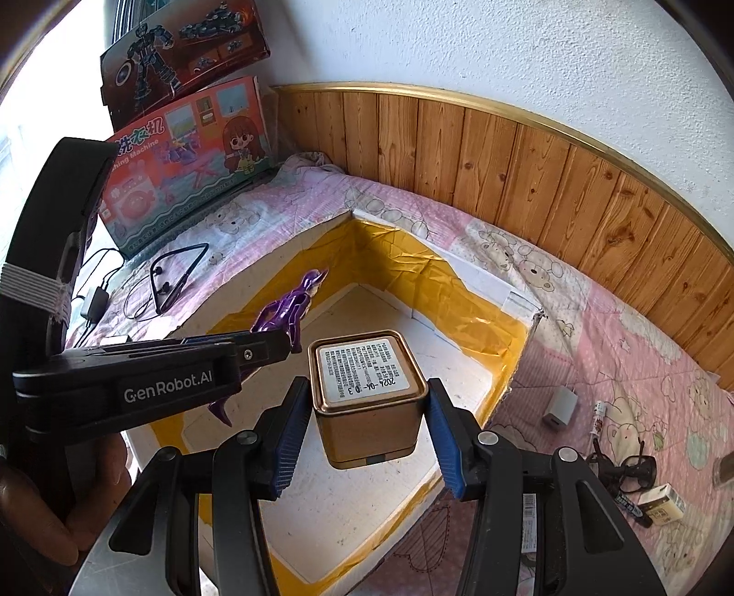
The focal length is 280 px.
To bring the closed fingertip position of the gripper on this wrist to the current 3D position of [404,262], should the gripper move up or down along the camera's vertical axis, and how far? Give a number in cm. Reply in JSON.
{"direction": "up", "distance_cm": 8.7}

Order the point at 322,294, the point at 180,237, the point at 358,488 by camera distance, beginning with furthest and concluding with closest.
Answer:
the point at 180,237, the point at 322,294, the point at 358,488

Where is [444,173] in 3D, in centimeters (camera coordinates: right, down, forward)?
(14.6, -25.9, 47.5)

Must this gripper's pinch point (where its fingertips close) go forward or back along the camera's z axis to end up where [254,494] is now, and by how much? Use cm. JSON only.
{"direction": "back", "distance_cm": 6.9}

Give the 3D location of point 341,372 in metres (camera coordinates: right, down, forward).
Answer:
(-0.011, 0.026, 0.119)

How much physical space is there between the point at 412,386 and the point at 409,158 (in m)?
0.52

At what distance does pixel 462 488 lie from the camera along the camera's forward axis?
64 mm

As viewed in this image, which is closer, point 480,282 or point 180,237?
point 480,282

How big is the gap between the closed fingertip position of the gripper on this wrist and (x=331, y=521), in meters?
0.18

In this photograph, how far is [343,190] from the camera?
53.9 centimetres

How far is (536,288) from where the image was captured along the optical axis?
15.04 inches

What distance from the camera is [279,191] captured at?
57.8cm

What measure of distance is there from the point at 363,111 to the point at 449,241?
1.094 feet

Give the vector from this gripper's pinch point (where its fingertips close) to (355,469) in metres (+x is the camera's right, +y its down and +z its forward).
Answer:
(-0.012, 0.114, 0.109)

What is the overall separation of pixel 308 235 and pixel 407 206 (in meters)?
0.28

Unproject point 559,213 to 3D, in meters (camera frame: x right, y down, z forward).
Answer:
(0.324, -0.163, 0.374)

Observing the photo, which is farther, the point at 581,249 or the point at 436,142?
the point at 436,142

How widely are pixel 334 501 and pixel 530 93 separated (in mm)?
581

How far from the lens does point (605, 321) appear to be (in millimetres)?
333

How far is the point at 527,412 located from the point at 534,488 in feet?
0.81

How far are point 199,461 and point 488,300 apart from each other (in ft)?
0.81

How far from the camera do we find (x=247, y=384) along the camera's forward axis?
0.960ft

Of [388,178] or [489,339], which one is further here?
[388,178]

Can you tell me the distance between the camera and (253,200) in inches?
21.97

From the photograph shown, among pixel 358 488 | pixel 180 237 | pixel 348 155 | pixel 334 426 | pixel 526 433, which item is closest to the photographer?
pixel 334 426

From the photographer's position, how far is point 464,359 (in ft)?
1.01

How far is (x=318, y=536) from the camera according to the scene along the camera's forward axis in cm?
19.4
